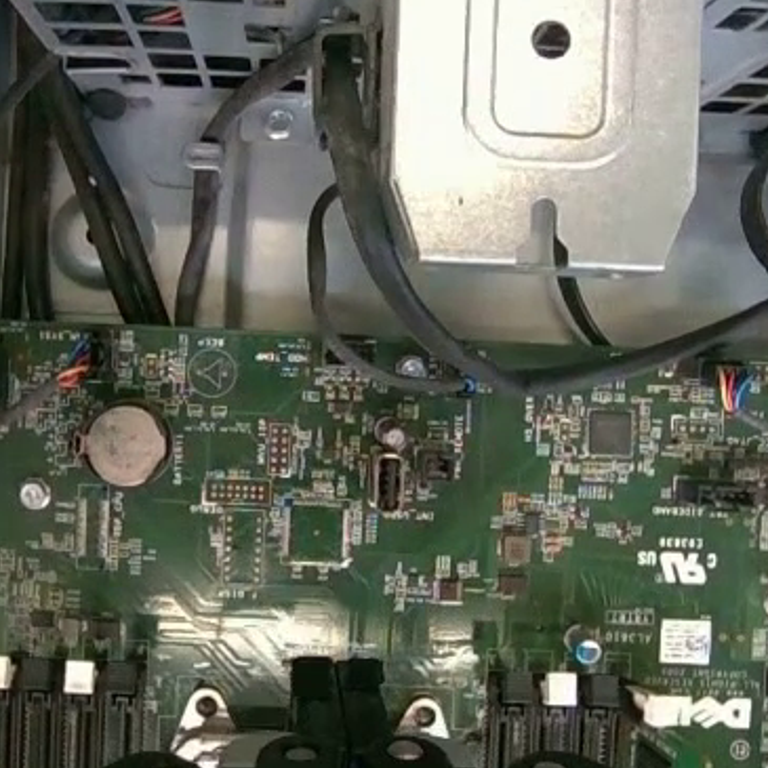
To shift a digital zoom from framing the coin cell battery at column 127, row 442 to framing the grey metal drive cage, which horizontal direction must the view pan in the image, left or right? right
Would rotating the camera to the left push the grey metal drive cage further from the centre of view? yes
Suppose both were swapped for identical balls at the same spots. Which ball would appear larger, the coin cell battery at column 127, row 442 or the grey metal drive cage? the grey metal drive cage
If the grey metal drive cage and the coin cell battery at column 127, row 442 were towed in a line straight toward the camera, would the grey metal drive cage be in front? yes
